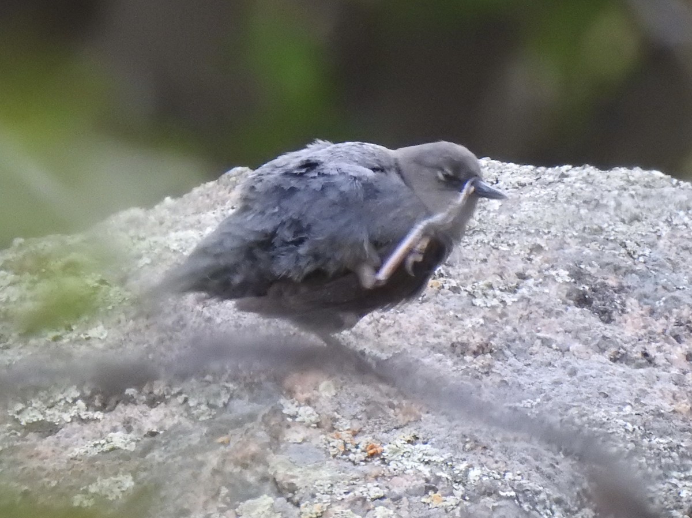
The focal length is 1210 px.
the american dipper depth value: 47.5 cm
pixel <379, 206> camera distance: 48.8 cm
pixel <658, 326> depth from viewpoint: 53.3 cm
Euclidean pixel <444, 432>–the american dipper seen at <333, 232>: 8.9 cm
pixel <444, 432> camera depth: 45.9 cm
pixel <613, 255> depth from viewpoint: 57.7 cm
